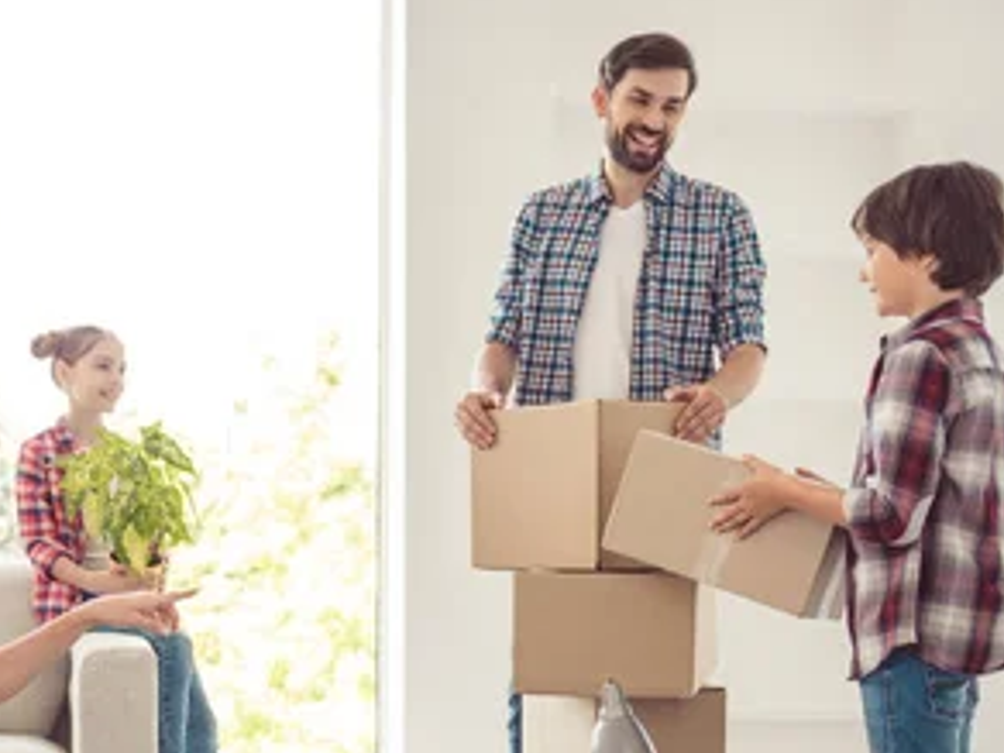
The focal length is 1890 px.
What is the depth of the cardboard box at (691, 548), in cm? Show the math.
Opposite edges: (617, 488), (844, 566)
Physical span ≈ 36.3 cm
Apparent span = √((844 - 617)² + (566 - 488)²) = 240 px
Distance from the camera = focal length · physical span / apparent span = 1890 · 36.3 / 240 = 285.9 cm
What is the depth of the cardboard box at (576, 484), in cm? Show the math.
Opposite edges: (474, 566), (675, 407)
Physical span ≈ 41.8 cm
Apparent span = √((675 - 474)² + (566 - 407)²) = 256 px
Distance from the camera = focal length · physical span / apparent span = 1890 · 41.8 / 256 = 308.6 cm
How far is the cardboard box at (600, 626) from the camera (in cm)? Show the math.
Opposite edges: (511, 634), (714, 634)
Physical span ≈ 32.4 cm
Apparent span = 714 - 511 = 203 px
Distance from the camera = focal length · physical span / apparent span = 1890 · 32.4 / 203 = 301.7 cm
